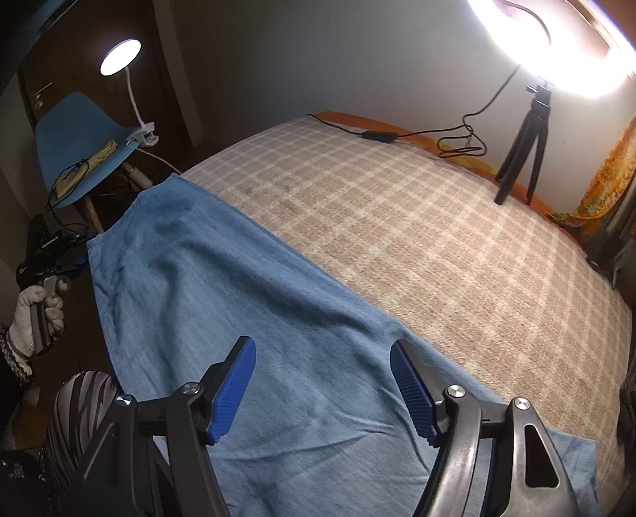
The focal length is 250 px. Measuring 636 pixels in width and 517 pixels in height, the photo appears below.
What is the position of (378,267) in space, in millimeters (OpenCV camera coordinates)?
(60, 9, 241)

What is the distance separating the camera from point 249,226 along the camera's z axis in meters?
0.287

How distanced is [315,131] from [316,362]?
0.464 metres

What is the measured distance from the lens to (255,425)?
5.73 inches

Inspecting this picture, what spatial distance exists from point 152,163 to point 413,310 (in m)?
1.784

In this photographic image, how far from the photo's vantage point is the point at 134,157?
3.889 ft

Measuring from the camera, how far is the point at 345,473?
114mm

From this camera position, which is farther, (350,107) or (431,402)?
(350,107)

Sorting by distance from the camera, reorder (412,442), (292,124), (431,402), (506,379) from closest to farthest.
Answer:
(431,402), (412,442), (506,379), (292,124)

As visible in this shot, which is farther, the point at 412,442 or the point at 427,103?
the point at 427,103

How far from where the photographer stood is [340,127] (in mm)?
490

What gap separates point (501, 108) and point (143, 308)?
23.62 inches

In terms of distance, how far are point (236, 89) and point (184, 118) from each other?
76.8 centimetres

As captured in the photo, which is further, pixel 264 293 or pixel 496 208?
pixel 496 208

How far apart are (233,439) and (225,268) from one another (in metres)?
0.158

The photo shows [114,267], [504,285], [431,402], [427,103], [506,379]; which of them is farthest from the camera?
[427,103]

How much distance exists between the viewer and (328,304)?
202 mm

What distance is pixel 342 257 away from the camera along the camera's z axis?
253mm

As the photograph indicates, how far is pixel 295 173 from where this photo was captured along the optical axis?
1.202ft

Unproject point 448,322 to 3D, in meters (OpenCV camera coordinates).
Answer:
(0.118, 0.056, 0.195)

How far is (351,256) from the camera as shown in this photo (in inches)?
9.93

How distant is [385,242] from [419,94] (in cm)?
38.4

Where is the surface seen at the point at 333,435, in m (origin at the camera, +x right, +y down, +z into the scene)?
(0.010, 0.119, 0.136)
